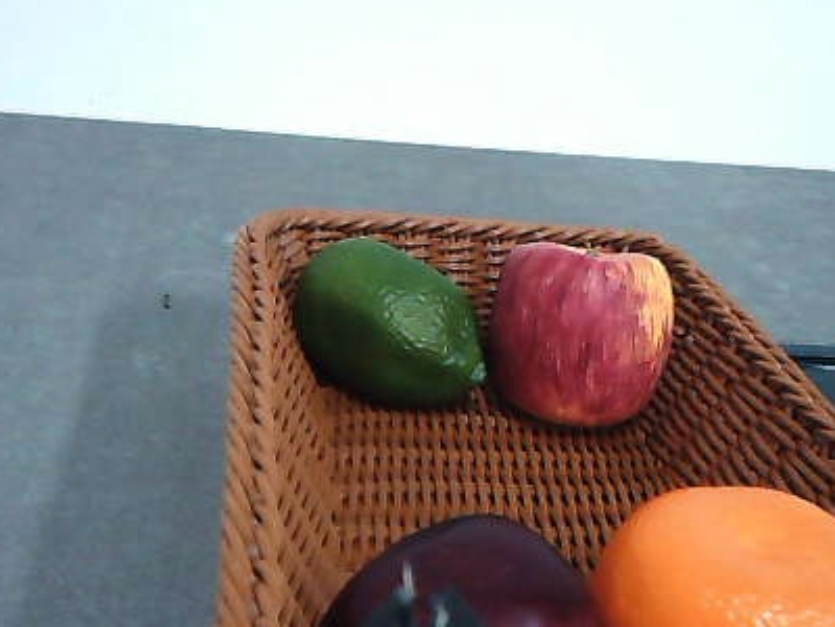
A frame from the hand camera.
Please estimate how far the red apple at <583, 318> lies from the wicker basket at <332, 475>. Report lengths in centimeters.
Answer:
10.6 centimeters
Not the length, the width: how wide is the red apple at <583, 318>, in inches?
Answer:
2.7 inches
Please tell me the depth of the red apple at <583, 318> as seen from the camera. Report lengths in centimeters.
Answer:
34.0 centimeters
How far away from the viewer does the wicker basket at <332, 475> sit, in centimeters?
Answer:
33.3 centimeters
